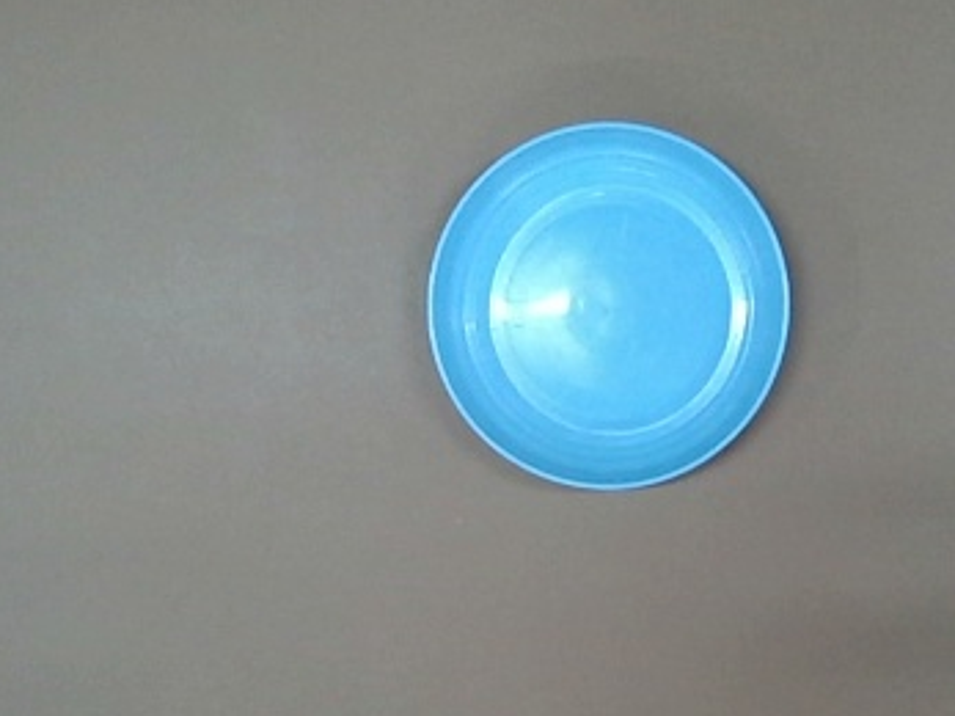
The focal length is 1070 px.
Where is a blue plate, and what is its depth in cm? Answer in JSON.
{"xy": [606, 304], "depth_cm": 60.4}
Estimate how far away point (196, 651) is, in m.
0.647
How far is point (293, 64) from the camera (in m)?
0.598
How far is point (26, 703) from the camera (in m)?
0.656
